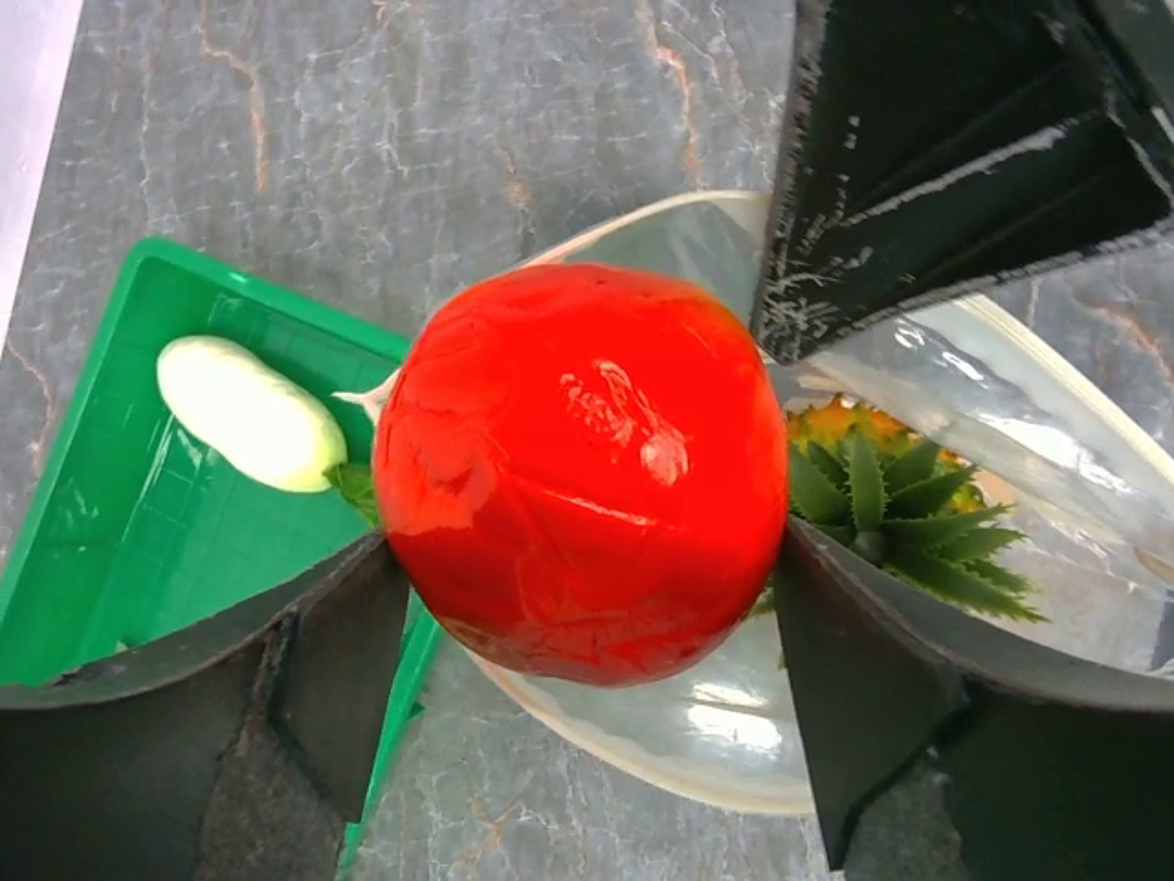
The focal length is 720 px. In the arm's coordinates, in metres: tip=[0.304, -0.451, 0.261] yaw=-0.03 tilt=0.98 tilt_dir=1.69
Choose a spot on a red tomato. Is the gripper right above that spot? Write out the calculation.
Red tomato: at (580, 463)
Spot straight below the gripper: (589, 533)
Error right in the picture ≈ 0.008 m
Error up in the picture ≈ 0.012 m
Picture right, in the arm's axes = (cos(yaw), sin(yaw)) = (cos(-0.03), sin(-0.03)) = (1.000, -0.030)
Picture up, in the arm's axes = (-sin(yaw), cos(yaw)) = (0.030, 1.000)
Move = error right · picture right + error up · picture up = 0.008 · (1.000, -0.030) + 0.012 · (0.030, 1.000) = (0.008, 0.012) m
New position = tip + move = (0.304, -0.451) + (0.008, 0.012) = (0.312, -0.439) m
Length of the move = √(0.008² + 0.012²) = 0.014 m
Lined up (within 0.02 m)? 0.014 < 0.02, so yes
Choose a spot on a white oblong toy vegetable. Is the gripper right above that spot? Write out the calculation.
White oblong toy vegetable: at (276, 432)
Spot straight below the gripper: (589, 533)
Error right in the picture ≈ -0.215 m
Error up in the picture ≈ 0.046 m
Picture right, in the arm's axes = (cos(yaw), sin(yaw)) = (cos(-0.03), sin(-0.03)) = (1.000, -0.030)
Picture up, in the arm's axes = (-sin(yaw), cos(yaw)) = (0.030, 1.000)
Move = error right · picture right + error up · picture up = -0.215 · (1.000, -0.030) + 0.046 · (0.030, 1.000) = (-0.214, 0.052) m
New position = tip + move = (0.304, -0.451) + (-0.214, 0.052) = (0.090, -0.399) m
Length of the move = √((-0.214)² + 0.052²) = 0.220 m
Lined up (within 0.02 m)? 0.220 ≥ 0.02, so no
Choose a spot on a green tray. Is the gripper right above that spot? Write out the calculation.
Green tray: at (143, 536)
Spot straight below the gripper: (589, 533)
Error right in the picture ≈ -0.343 m
Error up in the picture ≈ -0.012 m
Picture right, in the arm's axes = (cos(yaw), sin(yaw)) = (cos(-0.03), sin(-0.03)) = (1.000, -0.030)
Picture up, in the arm's axes = (-sin(yaw), cos(yaw)) = (0.030, 1.000)
Move = error right · picture right + error up · picture up = -0.343 · (1.000, -0.030) + (-0.012) · (0.030, 1.000) = (-0.343, -0.002) m
New position = tip + move = (0.304, -0.451) + (-0.343, -0.002) = (-0.039, -0.453) m
Length of the move = √((-0.343)² + (-0.002)²) = 0.343 m
Lined up (within 0.02 m)? 0.343 ≥ 0.02, so no
